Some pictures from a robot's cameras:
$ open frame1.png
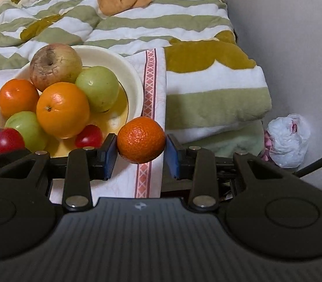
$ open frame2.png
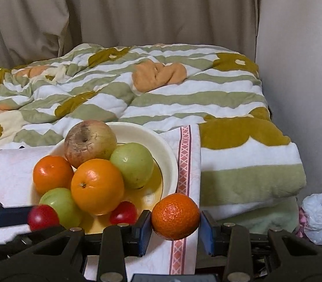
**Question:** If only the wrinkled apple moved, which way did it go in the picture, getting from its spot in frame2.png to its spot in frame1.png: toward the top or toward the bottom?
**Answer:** toward the top

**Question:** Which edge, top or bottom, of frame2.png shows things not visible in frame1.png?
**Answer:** top

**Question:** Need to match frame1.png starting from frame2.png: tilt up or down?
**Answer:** down

